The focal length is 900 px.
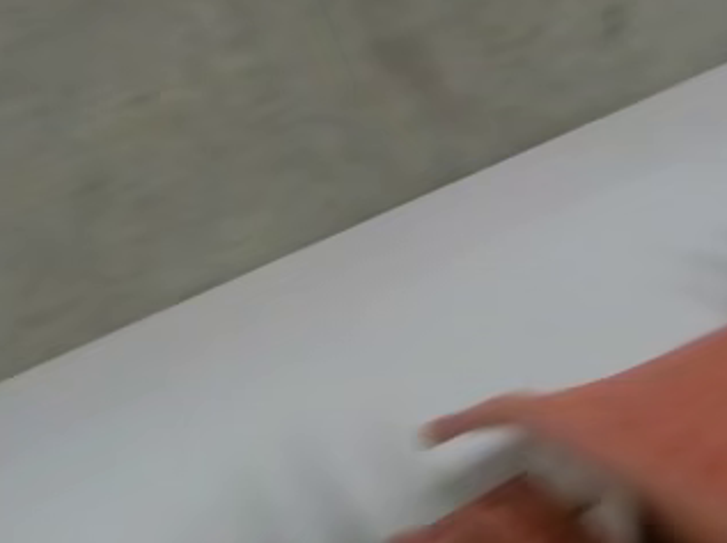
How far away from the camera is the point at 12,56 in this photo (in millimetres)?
596

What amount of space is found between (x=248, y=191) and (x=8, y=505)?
0.279 m

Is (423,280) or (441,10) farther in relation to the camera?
(441,10)

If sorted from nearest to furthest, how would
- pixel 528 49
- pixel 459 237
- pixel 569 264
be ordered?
1. pixel 569 264
2. pixel 459 237
3. pixel 528 49

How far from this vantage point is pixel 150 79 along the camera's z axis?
62.2 centimetres

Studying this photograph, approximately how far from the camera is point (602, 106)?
2.359 feet

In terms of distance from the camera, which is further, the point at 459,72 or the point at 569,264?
the point at 459,72

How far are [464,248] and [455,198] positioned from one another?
12.1 cm

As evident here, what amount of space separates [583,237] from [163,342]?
0.272 metres

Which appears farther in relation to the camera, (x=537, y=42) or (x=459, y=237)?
(x=537, y=42)

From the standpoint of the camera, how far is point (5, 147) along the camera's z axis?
1.995 feet

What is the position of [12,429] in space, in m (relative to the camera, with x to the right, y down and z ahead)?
(-0.198, 0.089, 0.541)

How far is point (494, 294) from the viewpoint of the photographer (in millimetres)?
456

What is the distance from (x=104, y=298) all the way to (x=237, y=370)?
0.190 metres

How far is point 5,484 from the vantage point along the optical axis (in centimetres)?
47.3

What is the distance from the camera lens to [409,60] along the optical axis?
66.8 cm

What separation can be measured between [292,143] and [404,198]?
96 mm

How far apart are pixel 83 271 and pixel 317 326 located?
8.25 inches

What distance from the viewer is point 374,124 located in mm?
672

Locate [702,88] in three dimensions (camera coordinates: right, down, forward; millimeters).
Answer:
(272, -147, 691)

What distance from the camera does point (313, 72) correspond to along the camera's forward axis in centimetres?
65.1

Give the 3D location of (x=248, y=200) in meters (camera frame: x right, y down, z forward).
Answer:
(-0.081, -0.052, 0.658)

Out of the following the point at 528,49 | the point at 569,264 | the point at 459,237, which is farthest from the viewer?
the point at 528,49
